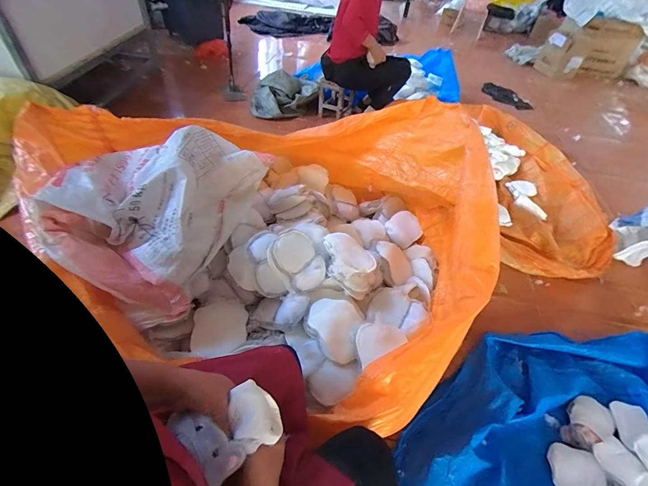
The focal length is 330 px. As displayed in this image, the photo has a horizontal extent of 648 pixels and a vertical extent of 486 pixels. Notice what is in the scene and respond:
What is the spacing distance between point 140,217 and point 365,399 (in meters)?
0.695

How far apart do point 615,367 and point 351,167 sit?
3.831 feet

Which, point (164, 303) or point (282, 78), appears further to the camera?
point (282, 78)

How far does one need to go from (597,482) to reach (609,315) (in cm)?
69.9

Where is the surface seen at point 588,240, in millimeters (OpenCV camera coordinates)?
(1207, -11, 1486)

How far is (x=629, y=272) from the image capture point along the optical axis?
1451mm

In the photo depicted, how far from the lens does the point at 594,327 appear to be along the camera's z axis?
1233 mm

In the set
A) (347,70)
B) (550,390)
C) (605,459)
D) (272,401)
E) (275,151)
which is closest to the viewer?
(272,401)

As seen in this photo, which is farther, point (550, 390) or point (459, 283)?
point (550, 390)

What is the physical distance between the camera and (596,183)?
6.756ft

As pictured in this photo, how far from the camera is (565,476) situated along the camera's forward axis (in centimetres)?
86.7

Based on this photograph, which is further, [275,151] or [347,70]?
[347,70]

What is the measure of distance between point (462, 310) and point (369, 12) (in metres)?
1.548

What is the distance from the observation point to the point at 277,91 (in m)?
2.027

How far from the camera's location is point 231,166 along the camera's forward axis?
0.989 metres

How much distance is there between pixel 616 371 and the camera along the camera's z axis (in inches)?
42.64

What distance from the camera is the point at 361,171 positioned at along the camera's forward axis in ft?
4.307

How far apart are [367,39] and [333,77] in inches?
12.52

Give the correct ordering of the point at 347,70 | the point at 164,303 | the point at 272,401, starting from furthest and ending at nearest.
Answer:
the point at 347,70 > the point at 164,303 > the point at 272,401

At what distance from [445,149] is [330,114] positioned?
49.03 inches

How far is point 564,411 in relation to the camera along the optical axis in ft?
3.283

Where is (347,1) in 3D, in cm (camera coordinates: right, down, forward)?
(11.8, -119.2, 161.0)

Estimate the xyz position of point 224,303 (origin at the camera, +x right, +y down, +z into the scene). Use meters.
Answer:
(-0.293, 0.177, 0.959)
